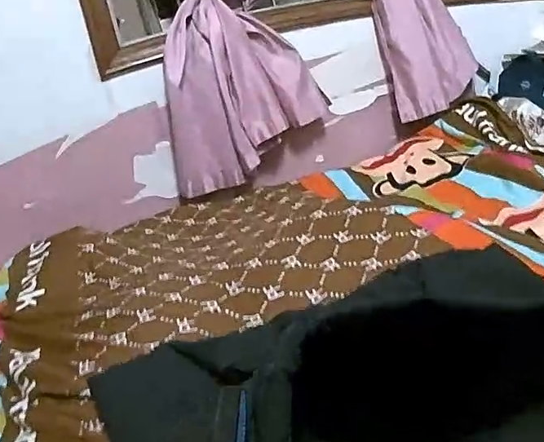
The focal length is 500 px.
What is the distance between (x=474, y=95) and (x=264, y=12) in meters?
0.804

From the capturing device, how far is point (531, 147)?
137.0cm

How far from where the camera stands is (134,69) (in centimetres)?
137.3

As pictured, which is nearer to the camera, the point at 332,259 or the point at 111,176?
the point at 332,259

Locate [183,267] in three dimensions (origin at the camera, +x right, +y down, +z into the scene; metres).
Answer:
(-0.170, 0.089, 0.949)

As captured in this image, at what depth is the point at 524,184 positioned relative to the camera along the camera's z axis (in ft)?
3.551

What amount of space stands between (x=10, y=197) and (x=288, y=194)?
2.675 ft

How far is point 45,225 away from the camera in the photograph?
1.376 meters

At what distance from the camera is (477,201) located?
1101 mm

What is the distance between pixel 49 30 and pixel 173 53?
37.3cm

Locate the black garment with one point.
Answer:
[457,377]

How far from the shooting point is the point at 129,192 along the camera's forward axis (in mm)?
1442

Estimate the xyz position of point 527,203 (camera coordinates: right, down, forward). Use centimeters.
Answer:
(56.3, -5.0, 100.3)

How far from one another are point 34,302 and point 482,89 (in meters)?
1.611

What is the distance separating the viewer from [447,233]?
2.568 ft

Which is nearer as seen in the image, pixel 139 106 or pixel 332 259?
pixel 332 259

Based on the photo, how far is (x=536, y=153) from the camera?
132.8cm

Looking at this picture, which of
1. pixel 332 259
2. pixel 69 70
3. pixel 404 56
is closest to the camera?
pixel 332 259
